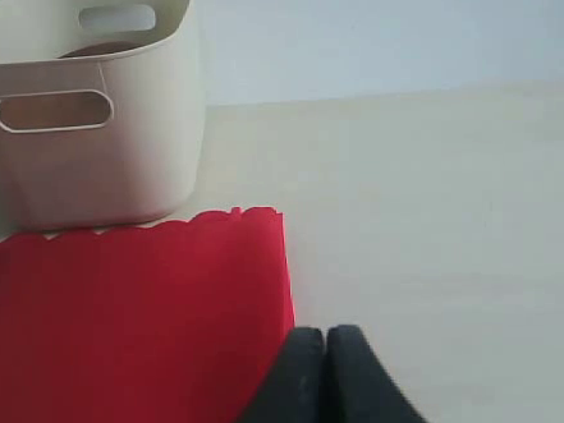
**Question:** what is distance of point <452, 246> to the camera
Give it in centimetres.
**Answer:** roughly 46.0 cm

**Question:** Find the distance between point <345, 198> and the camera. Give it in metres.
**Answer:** roughly 0.526 m

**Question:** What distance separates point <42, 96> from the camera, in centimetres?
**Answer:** roughly 45.8 cm

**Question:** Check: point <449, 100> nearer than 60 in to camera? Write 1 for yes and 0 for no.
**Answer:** 1

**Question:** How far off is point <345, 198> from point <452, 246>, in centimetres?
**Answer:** roughly 10.4 cm

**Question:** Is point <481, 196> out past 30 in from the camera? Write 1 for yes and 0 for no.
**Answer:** 0

